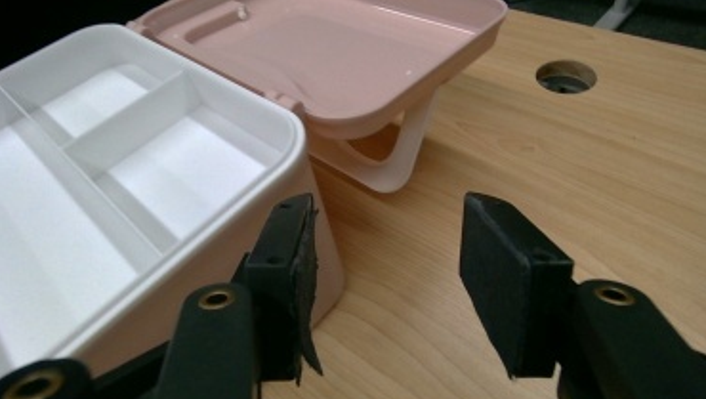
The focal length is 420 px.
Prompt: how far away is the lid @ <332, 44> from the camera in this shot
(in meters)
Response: Depth: 0.294 m.

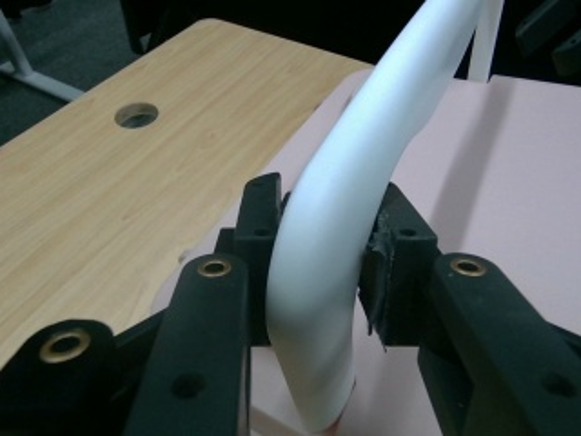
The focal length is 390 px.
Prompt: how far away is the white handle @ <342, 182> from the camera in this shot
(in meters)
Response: Depth: 0.085 m.

